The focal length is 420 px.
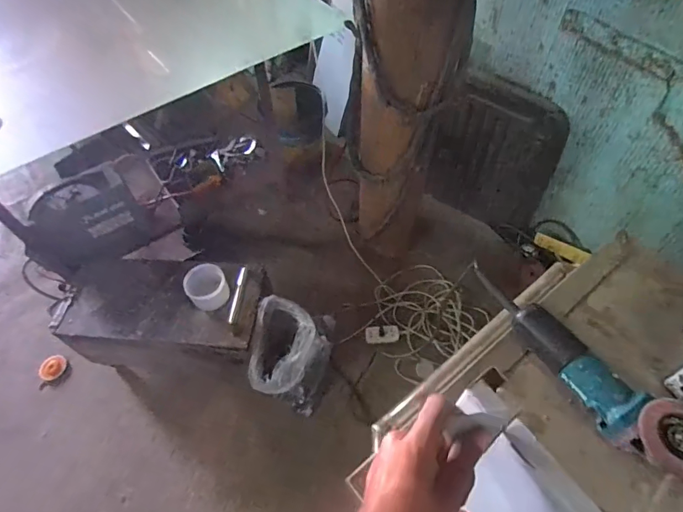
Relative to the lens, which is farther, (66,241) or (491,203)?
(491,203)

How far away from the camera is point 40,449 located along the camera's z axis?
1.34 meters

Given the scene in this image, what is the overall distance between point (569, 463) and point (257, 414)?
0.94 m

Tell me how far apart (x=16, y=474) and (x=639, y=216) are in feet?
6.71

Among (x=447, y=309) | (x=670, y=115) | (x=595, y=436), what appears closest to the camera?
(x=595, y=436)

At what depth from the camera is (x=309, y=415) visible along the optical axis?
1.38 meters

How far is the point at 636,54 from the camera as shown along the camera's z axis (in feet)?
3.60

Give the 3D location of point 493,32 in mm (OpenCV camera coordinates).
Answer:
(505, -743, 1407)

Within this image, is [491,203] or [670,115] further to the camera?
[491,203]

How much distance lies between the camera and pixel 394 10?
0.92 metres

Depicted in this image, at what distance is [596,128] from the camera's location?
1.28 meters

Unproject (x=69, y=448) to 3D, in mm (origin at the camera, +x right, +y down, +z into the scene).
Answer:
(-864, 612, 1348)

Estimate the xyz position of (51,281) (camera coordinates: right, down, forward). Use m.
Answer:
(-1.135, 0.098, 1.659)

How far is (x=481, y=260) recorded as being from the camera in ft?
5.62

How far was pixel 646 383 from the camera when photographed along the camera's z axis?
2.090 feet

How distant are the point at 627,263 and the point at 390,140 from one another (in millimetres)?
672

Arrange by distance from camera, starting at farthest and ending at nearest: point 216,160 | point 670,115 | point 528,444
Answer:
point 216,160 > point 670,115 > point 528,444

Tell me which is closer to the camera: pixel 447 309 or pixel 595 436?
pixel 595 436

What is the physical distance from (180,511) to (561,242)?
1.54m

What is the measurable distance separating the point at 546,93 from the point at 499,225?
1.776 feet

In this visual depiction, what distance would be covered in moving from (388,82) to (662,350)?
799 mm

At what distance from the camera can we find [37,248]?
1.28 metres

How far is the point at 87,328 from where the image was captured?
4.080ft
